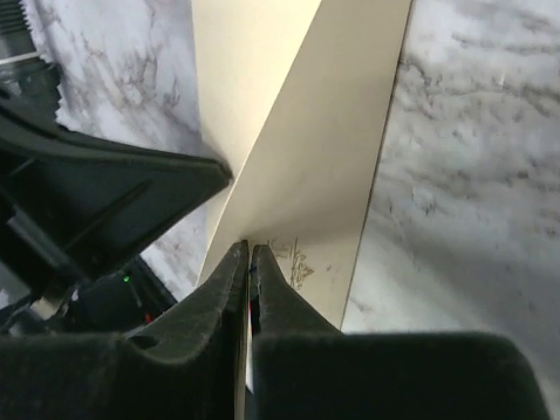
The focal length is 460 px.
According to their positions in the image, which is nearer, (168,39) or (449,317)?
(449,317)

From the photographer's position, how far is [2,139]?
18.4 cm

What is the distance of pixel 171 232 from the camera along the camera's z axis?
35.1 centimetres

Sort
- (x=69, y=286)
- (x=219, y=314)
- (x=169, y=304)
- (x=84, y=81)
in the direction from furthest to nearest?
(x=169, y=304) → (x=84, y=81) → (x=69, y=286) → (x=219, y=314)

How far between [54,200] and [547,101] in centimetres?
19.6

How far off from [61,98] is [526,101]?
535 millimetres

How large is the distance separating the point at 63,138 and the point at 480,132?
180mm

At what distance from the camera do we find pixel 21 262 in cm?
19.8

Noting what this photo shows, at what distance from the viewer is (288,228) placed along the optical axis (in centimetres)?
14.8

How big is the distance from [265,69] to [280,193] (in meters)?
0.057

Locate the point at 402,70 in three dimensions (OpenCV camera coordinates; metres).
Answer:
(0.032, -0.037, 0.120)

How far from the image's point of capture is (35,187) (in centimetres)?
20.3

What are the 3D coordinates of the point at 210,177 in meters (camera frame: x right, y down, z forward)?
(-0.033, -0.016, 0.218)

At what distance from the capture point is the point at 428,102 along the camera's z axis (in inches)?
4.62

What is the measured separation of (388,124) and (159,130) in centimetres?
19.4

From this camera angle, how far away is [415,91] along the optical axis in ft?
0.392

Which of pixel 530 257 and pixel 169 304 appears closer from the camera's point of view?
pixel 530 257

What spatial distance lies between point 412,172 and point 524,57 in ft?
0.145

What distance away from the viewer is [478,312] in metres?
0.131

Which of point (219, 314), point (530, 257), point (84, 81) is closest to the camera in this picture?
point (219, 314)

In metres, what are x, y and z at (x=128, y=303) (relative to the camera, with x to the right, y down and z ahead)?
(-0.158, 0.098, 0.478)

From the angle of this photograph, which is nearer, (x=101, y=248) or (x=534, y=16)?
(x=534, y=16)

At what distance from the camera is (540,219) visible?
105 millimetres
